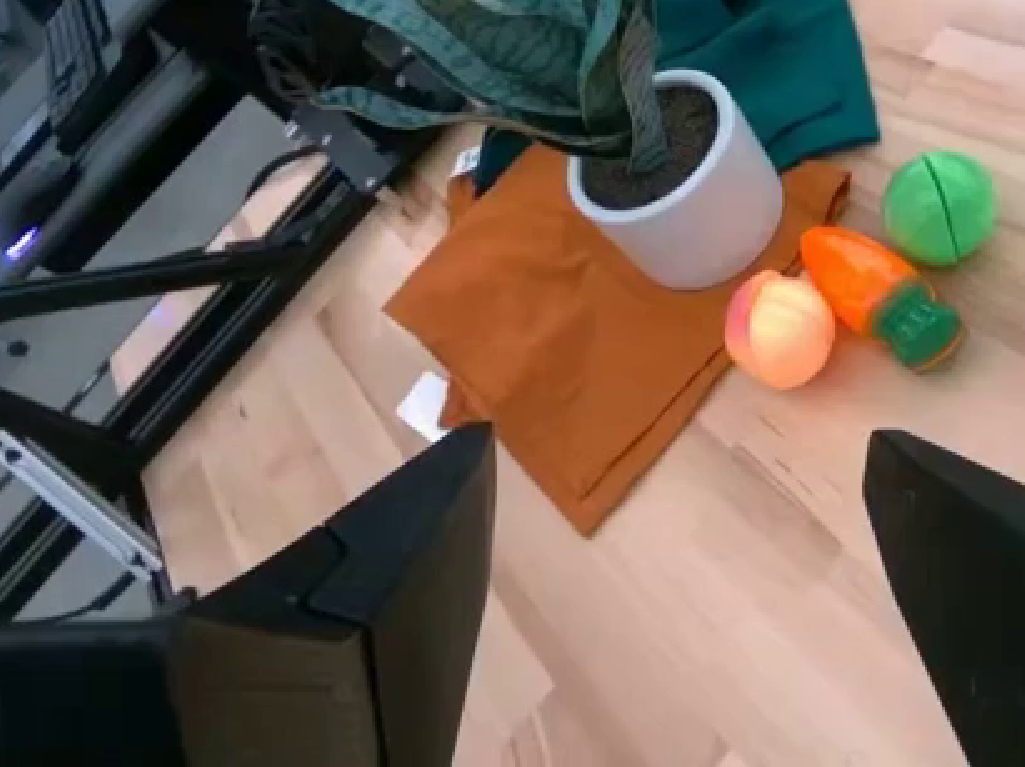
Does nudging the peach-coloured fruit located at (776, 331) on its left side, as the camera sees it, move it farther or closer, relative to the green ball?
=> closer
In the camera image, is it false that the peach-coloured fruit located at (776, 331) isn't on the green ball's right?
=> no
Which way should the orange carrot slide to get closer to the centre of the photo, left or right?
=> left
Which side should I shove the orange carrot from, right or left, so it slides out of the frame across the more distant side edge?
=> right
